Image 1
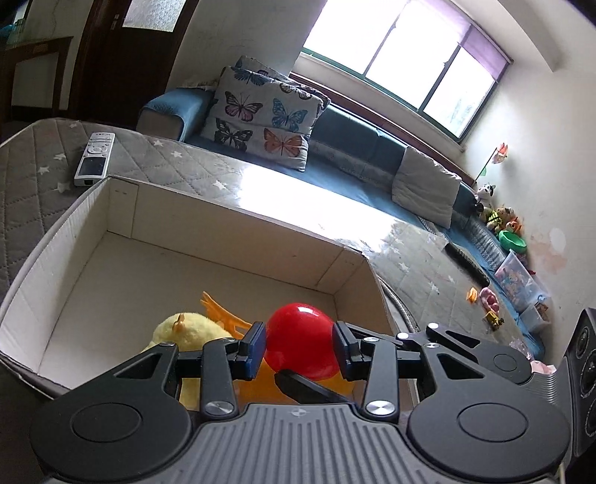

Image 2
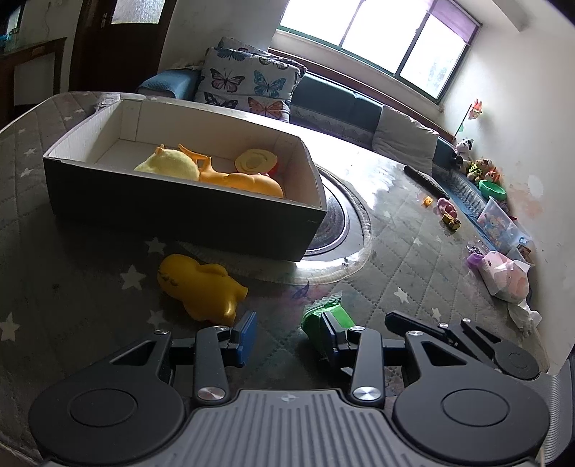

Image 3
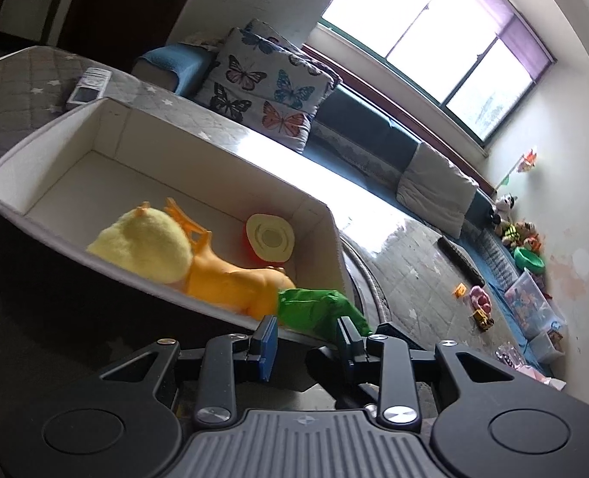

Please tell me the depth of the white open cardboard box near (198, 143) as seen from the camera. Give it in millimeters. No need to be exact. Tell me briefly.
Depth: 297 millimeters.
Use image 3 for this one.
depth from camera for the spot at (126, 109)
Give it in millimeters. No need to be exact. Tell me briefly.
Close to 266 millimeters.
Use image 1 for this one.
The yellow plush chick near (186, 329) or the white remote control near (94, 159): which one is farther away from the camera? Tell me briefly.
The white remote control is further away.
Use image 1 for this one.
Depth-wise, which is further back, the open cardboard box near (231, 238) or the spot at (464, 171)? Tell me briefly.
I'd go with the spot at (464, 171).
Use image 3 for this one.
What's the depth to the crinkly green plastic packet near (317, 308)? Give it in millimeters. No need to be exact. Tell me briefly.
Close to 188 millimeters.
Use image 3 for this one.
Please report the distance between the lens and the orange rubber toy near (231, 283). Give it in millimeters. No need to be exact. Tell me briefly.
219 millimeters, roughly.
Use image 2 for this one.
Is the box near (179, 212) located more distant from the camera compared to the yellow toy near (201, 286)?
Yes.
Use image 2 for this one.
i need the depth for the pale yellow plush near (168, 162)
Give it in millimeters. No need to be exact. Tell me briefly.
228 millimeters or so.
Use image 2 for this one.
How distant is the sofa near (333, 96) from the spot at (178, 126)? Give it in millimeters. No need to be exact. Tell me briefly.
1705 millimeters
